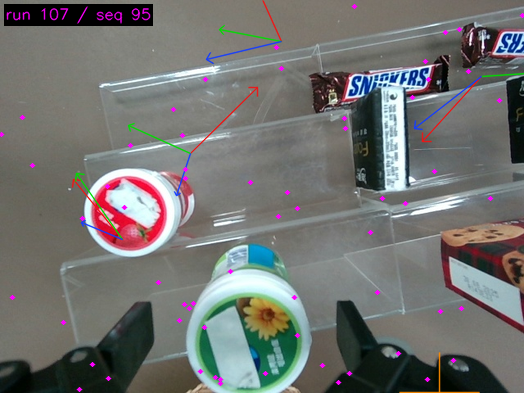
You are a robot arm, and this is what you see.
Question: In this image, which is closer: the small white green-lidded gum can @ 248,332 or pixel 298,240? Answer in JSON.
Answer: {"value": "small white green-lidded gum can @ 248,332"}

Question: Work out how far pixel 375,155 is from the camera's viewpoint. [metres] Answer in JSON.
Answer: {"value_m": 0.226}

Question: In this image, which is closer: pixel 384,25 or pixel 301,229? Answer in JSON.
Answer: {"value": "pixel 301,229"}

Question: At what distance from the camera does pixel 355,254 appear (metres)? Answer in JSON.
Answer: {"value_m": 0.221}

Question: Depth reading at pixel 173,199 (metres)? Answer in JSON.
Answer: {"value_m": 0.192}

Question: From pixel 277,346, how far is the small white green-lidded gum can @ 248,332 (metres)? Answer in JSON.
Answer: {"value_m": 0.014}

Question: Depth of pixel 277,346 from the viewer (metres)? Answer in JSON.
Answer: {"value_m": 0.134}

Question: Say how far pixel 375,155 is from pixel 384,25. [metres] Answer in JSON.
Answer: {"value_m": 0.219}

